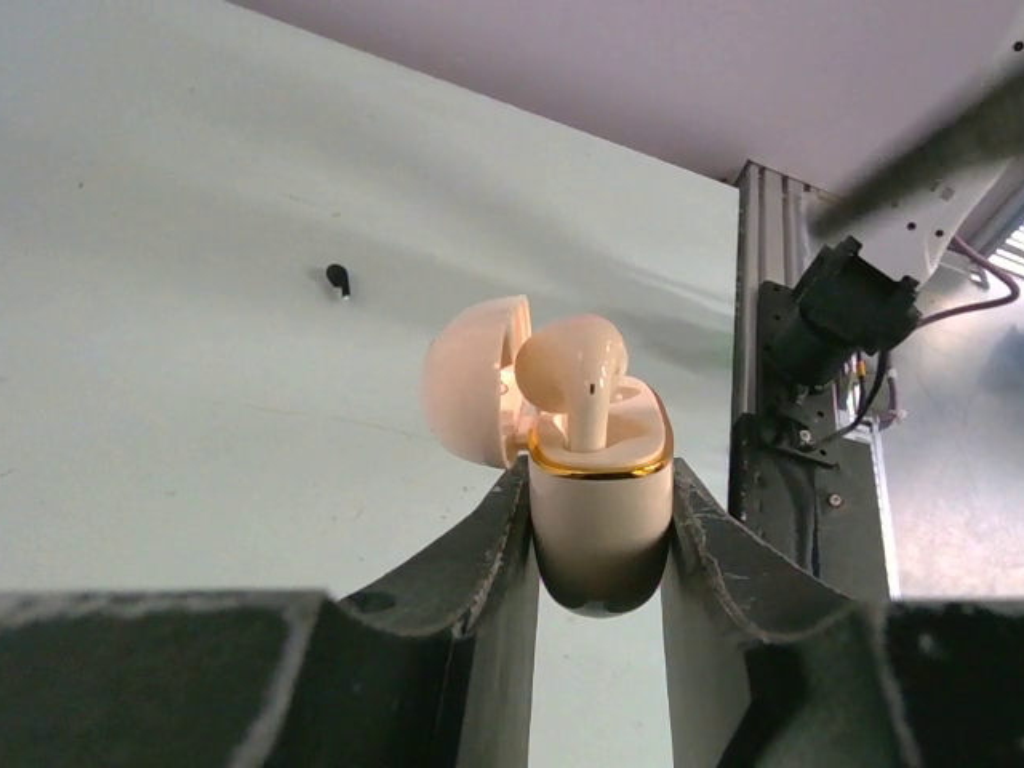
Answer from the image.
the pale earbud at [573, 356] distance to camera: 0.10 m
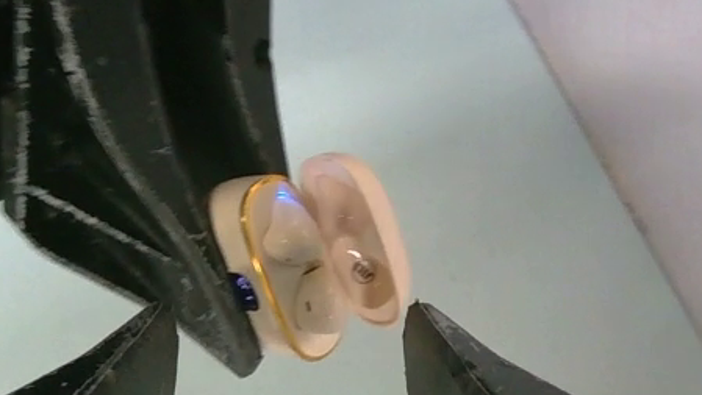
the white earbud at [294, 245] distance to camera: 0.17 m
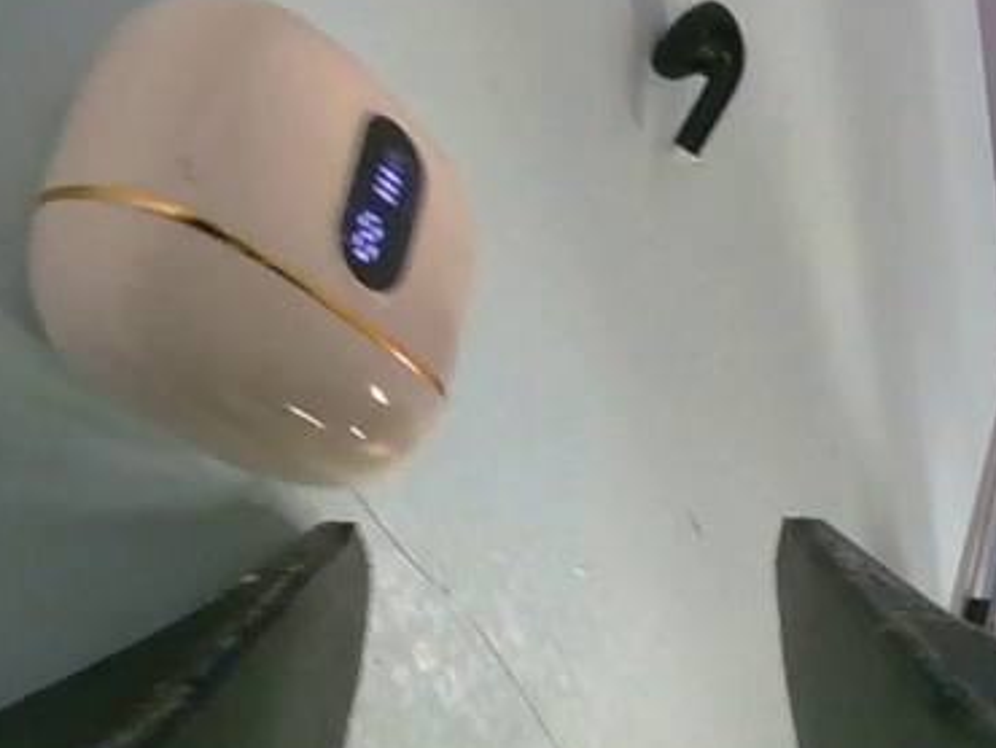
the black earbud distance to camera: 0.22 m
